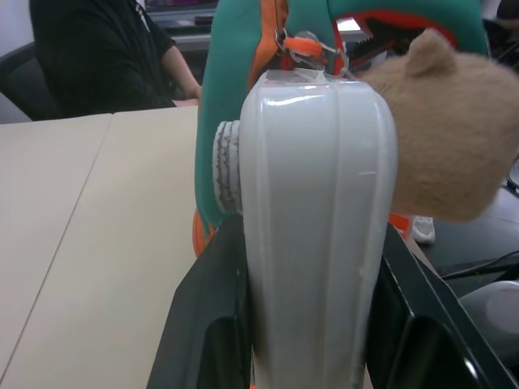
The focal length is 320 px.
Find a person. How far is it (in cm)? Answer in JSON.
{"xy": [105, 57], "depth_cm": 85.0}
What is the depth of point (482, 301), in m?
0.442
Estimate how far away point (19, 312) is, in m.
0.307
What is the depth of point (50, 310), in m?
0.308
